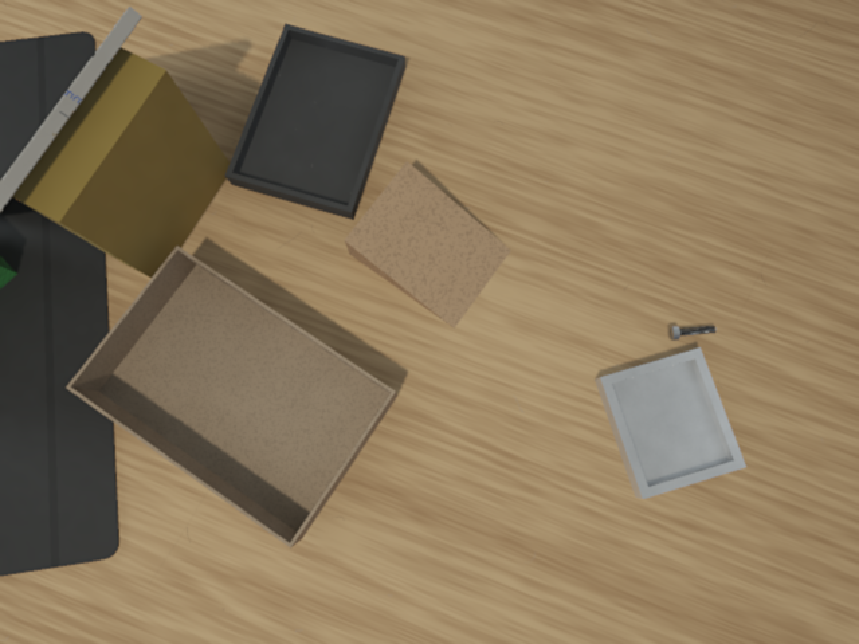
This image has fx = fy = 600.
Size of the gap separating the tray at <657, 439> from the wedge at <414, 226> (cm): 10.7
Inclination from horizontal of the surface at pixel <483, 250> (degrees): 19
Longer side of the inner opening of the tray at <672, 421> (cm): 7.5
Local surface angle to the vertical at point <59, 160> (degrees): 90
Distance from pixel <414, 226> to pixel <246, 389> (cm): 17.2
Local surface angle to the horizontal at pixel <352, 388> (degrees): 0
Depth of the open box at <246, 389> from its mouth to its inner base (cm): 3.6
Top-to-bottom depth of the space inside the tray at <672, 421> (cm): 0.8
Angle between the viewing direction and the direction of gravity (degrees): 11
